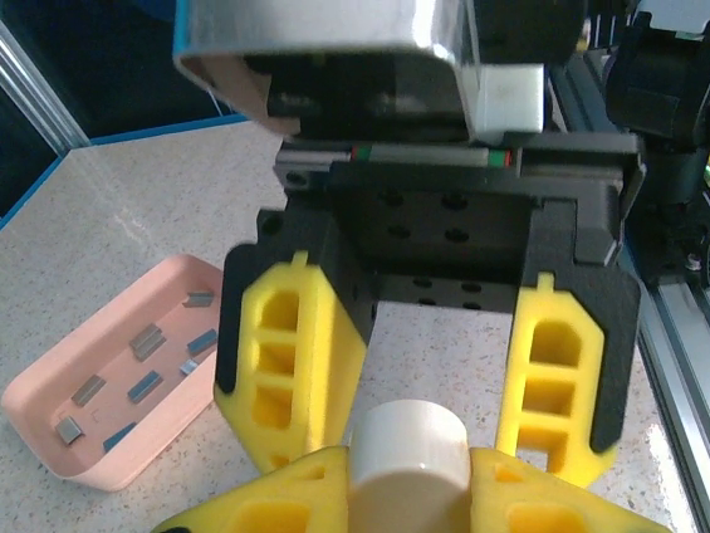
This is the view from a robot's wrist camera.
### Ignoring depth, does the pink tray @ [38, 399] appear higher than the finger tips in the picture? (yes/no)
Yes.

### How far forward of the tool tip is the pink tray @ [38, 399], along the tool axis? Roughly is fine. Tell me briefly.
9 inches ahead.

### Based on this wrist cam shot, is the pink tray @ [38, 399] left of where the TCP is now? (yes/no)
yes

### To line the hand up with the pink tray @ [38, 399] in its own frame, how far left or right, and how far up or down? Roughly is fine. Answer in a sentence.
Shift 12 inches to the left and 7 inches down.

